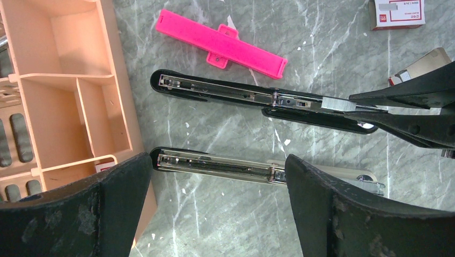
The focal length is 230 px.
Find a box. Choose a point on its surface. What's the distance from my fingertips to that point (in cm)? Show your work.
Where the fingertips would meet: at (217, 157), depth: about 14.9 cm
Box: at (395, 14), depth: about 29.5 cm
Ahead = object depth - fingertip depth = 29.5 - 14.9 = 14.6 cm
Right of the fingertips: about 22.4 cm
Down from the fingertips: about -16.6 cm
Total distance = sqrt(ahead^2 + right^2 + down^2) = sqrt(14.6^2 + 22.4^2 + (-16.6)^2) = 31.5 cm
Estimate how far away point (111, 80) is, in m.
0.246
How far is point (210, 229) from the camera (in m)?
0.292
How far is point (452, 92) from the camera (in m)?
0.167
